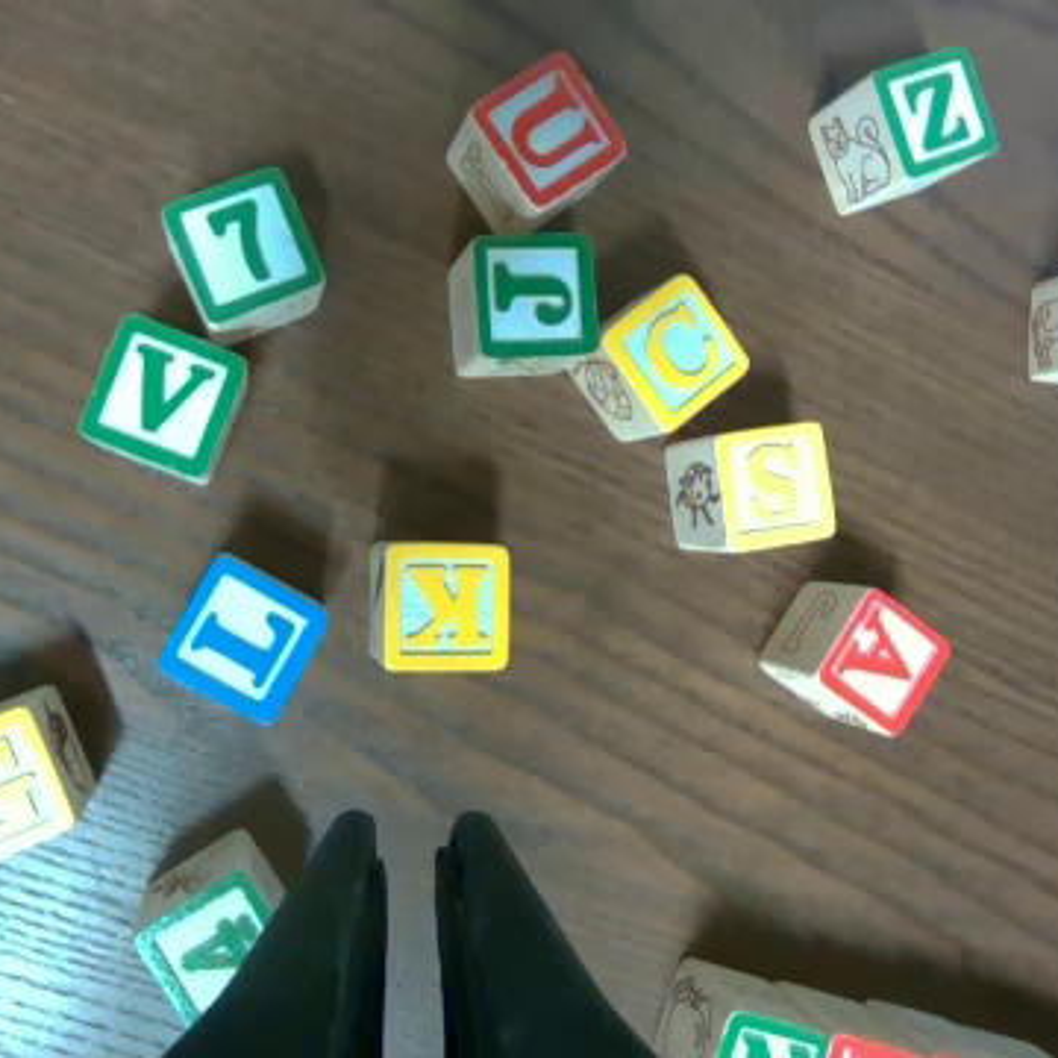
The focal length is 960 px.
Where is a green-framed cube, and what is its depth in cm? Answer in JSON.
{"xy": [171, 383], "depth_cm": 21.6}
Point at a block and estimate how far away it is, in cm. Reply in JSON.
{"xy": [1, 780], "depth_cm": 21.1}
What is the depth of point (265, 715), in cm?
22.0
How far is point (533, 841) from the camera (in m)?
0.26
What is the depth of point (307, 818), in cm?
25.2
